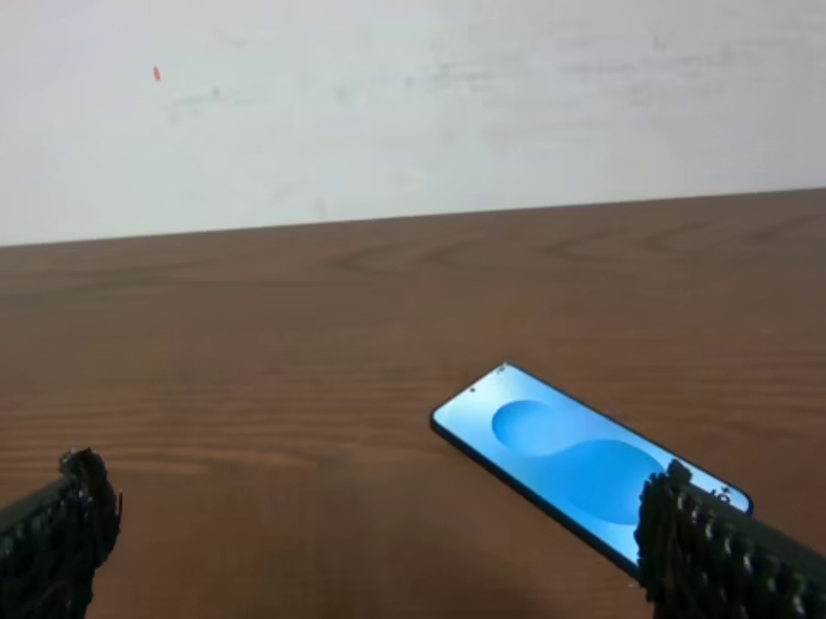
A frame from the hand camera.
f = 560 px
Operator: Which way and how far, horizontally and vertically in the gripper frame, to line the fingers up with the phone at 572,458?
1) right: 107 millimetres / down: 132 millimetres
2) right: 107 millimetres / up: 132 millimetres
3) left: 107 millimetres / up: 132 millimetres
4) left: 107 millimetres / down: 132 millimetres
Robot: 1
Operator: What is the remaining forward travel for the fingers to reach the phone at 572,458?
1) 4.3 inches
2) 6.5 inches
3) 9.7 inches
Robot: 2
